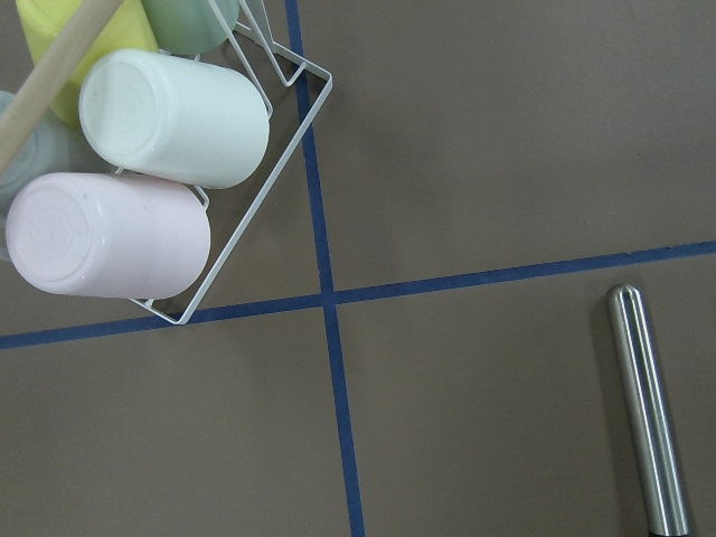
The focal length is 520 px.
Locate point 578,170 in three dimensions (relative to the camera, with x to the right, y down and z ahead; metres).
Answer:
(0.174, -0.080, 0.410)

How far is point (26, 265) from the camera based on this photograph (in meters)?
0.245

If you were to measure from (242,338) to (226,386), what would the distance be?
0.037 meters

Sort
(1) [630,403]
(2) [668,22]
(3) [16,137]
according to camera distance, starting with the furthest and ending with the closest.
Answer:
(2) [668,22], (1) [630,403], (3) [16,137]

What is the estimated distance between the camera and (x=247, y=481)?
1.243 feet

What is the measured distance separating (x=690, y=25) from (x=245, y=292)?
0.423 m

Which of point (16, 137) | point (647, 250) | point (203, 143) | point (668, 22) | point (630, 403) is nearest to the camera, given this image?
point (16, 137)

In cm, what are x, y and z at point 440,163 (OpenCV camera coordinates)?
(6.5, -8.5, 41.2)

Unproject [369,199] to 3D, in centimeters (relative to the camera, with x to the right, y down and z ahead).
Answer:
(0.9, -5.6, 40.8)

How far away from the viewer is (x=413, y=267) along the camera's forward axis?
0.400m

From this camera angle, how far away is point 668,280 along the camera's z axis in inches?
15.67

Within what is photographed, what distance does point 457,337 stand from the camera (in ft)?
1.288

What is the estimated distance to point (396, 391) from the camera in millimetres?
387

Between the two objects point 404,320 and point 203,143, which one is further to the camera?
point 404,320

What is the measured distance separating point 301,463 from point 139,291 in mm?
181

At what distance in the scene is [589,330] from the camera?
1.289 ft

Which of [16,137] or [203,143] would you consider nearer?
[16,137]

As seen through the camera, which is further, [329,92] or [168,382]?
[329,92]

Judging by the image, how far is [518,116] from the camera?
0.417 metres

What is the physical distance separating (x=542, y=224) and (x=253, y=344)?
240 mm

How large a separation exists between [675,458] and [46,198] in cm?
42.1

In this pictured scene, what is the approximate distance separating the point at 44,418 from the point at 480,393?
325 millimetres

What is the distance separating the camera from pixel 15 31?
43.0cm
